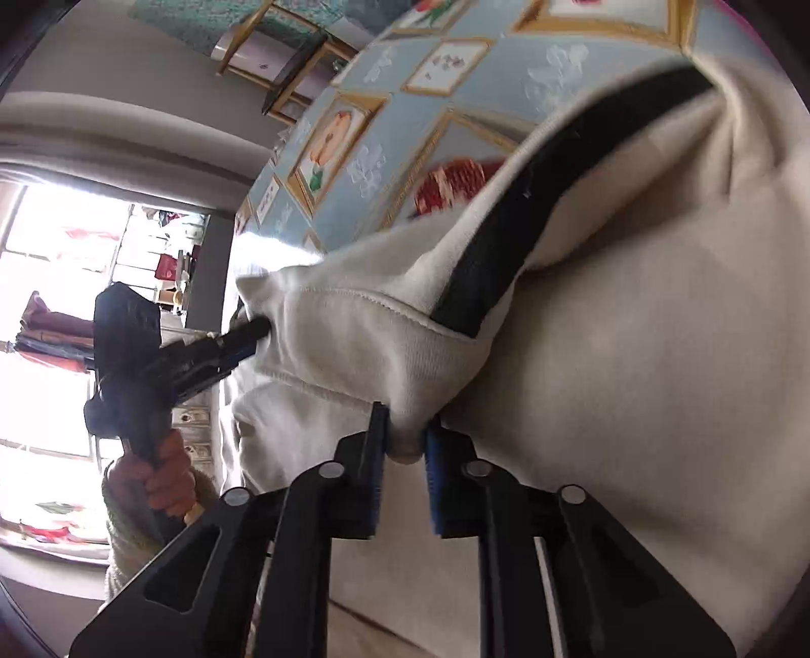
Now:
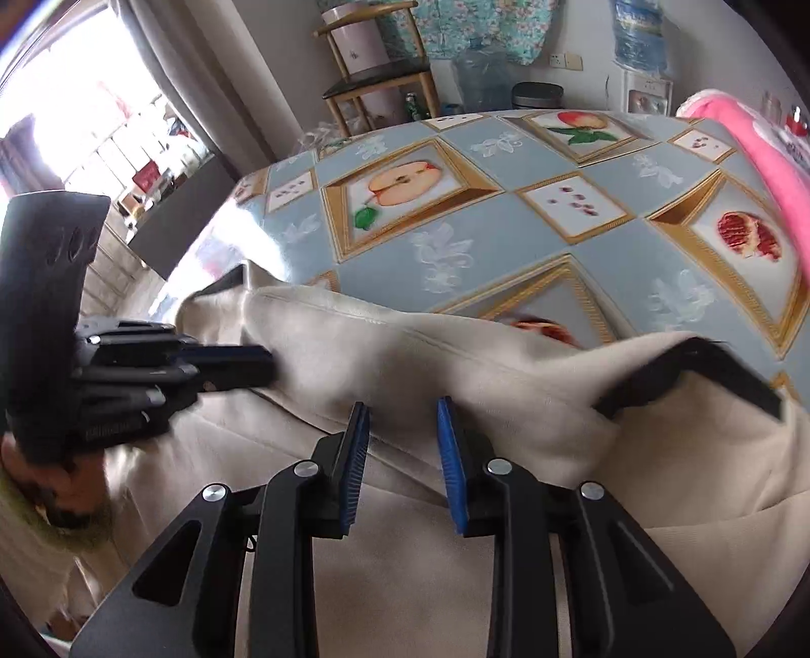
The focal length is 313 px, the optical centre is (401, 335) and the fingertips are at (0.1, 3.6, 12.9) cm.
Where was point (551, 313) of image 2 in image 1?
[449, 151]
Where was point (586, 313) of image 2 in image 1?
[478, 133]
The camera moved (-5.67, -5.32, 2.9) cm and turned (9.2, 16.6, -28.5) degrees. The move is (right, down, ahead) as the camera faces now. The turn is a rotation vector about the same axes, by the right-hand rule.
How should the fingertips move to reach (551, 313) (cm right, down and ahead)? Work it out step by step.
Match in image 1: (449, 151)
Lens distortion: large, but it mostly cancels out here
Without the rotation = (449, 151) rotated by (-9.2, -16.6, 28.5) degrees = (423, 236)
Disparity in x = 423 - 551 = -128 px
Pixels from centre = 423 - 401 = 22 px
Depth = (focal length * move right - pixels from centre * move ahead) / disparity = (313 * (-5.67) - 22 * 2.9) / (-128) = (-1774.71 - 63.8) / (-128) = -1838.51 / (-128) = 14.4 cm
Right of the camera ≈ 7.6 cm
Down from the camera ≈ -1.1 cm
Offset = (right, down, depth) - fingertips = (7.6, -1.1, 14.4) - (0.1, 3.6, 12.9) = (7.5, -4.7, 1.5) cm
If I closed now, would that point be between the fingertips? no
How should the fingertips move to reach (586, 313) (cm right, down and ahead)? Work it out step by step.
Match in image 1: (478, 133)
Lens distortion: large, but it mostly cancels out here
Without the rotation = (478, 133) rotated by (-9.2, -16.6, 28.5) degrees = (451, 237)
Disparity in x = 451 - 586 = -135 px
Pixels from centre = 451 - 401 = 50 px
Depth = (focal length * move right - pixels from centre * move ahead) / disparity = (313 * (-5.67) - 50 * 2.9) / (-135) = (-1774.71 - 145) / (-135) = -1919.71 / (-135) = 14.2 cm
Right of the camera ≈ 9.7 cm
Down from the camera ≈ -1.1 cm
Offset = (right, down, depth) - fingertips = (9.7, -1.1, 14.2) - (0.1, 3.6, 12.9) = (9.6, -4.7, 1.3) cm
If I closed now, would that point be between the fingertips? no
